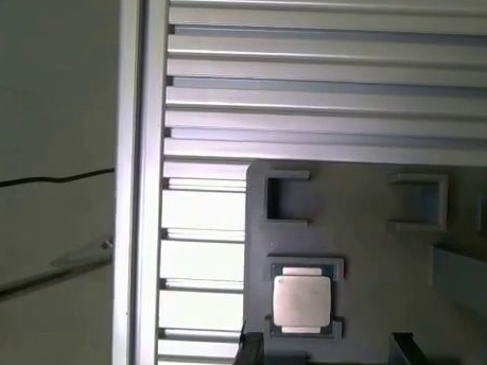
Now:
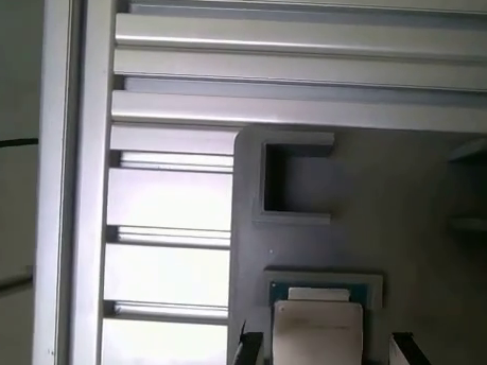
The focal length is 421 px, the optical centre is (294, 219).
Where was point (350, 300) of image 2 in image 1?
[323, 275]
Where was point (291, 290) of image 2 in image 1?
[284, 269]
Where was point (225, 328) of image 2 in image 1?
[242, 296]
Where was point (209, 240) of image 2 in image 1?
[231, 237]
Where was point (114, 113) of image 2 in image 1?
[165, 152]
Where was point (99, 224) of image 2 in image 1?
[156, 228]
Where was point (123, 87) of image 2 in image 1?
[171, 135]
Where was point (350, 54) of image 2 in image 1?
[322, 112]
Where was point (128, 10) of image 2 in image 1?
[173, 82]
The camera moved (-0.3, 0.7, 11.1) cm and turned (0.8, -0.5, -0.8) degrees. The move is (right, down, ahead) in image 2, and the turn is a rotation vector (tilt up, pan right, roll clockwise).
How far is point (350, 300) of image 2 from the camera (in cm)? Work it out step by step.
Same point in image 1: (323, 275)
Lens distortion: small
Without the rotation = (323, 275) rotated by (-0.8, 0.5, 0.8) degrees = (326, 281)
Parallax in x = 326 - 350 = -24 px
Pixels from centre = 326 - 294 = 32 px
Depth = (focal length * move right - pixels from centre * move ahead) / parallax = (421 * (-0.3) - 32 * 11.1) / (-24) = (-126.3 - 355.2) / (-24) = -481.5 / (-24) = 20.1 cm
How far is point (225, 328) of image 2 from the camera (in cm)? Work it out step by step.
Same point in image 1: (242, 296)
Lens distortion: small
Without the rotation = (242, 296) rotated by (-0.8, 0.5, 0.8) degrees = (244, 301)
Parallax in y = 301 - 328 = -27 px
Pixels from centre = 301 - 219 = 82 px
Depth = (focal length * move down - pixels from centre * move ahead) / parallax = (421 * 0.7 - 82 * 11.1) / (-27) = (294.7 - 910.2) / (-27) = -615.5 / (-27) = 22.8 cm
